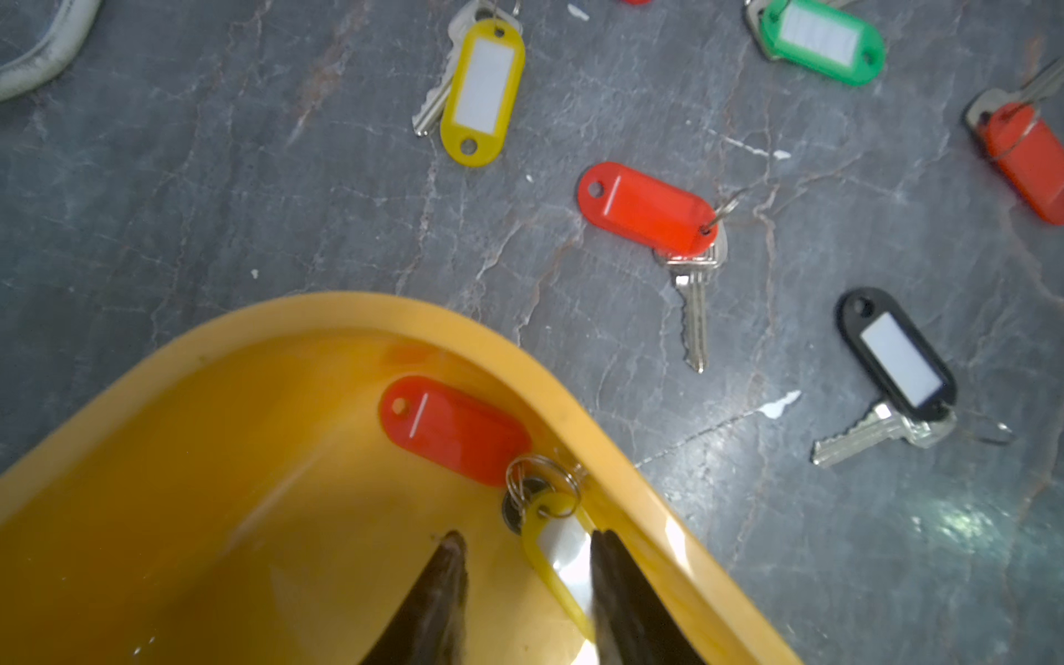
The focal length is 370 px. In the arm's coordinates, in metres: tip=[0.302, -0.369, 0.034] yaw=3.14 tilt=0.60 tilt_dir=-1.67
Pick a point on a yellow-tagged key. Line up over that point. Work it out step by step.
Yellow-tagged key: at (561, 553)
Spot straight below the gripper: (524, 518)
Offset right in the picture ≈ 0.011 m
Offset up in the picture ≈ -0.010 m
Picture right, in the arm's axes = (cos(yaw), sin(yaw)) = (cos(3.14), sin(3.14)) = (-1.000, 0.002)
Picture up, in the arm's axes = (-sin(yaw), cos(yaw)) = (-0.002, -1.000)
Move = offset right × picture right + offset up × picture up = 0.011 × (-1.000, 0.002) + (-0.010) × (-0.002, -1.000) = (-0.011, 0.010) m
Target = tip + move = (0.302, -0.369) + (-0.011, 0.010) = (0.291, -0.359) m
Distance to move = √((-0.011)² + 0.010²) = 0.015 m
Lined up before the move (within 0.02 m)? 0.015 < 0.02, so yes
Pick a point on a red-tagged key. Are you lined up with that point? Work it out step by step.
Red-tagged key: at (455, 428)
Spot straight below the gripper: (524, 518)
Offset right in the picture ≈ -0.022 m
Offset up in the picture ≈ 0.026 m
Picture right, in the arm's axes = (cos(yaw), sin(yaw)) = (cos(3.14), sin(3.14)) = (-1.000, 0.002)
Picture up, in the arm's axes = (-sin(yaw), cos(yaw)) = (-0.002, -1.000)
Move = offset right × picture right + offset up × picture up = -0.022 × (-1.000, 0.002) + 0.026 × (-0.002, -1.000) = (0.022, -0.026) m
Target = tip + move = (0.302, -0.369) + (0.022, -0.026) = (0.324, -0.395) m
Distance to move = √(0.022² + (-0.026)²) = 0.034 m
Lined up (within 0.02 m)? 0.034 ≥ 0.02, so no
